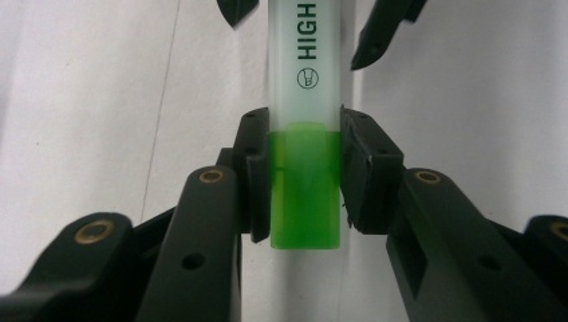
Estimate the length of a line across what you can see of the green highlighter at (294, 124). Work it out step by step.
Actual size ≈ 2.2 cm
Opposite edges: (269, 124), (339, 124)
Apparent size = 339 - 269 = 70 px
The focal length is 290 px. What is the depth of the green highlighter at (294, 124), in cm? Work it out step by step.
Depth = focal length * actual size / apparent size = 290 * 2.2 / 70 = 9.1 cm
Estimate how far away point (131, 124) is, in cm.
14.0
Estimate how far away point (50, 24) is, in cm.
15.1
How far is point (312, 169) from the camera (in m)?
0.09
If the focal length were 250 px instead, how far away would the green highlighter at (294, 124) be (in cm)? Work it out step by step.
Depth = focal length * actual size / apparent size = 250 * 2.2 / 70 = 7.9 cm
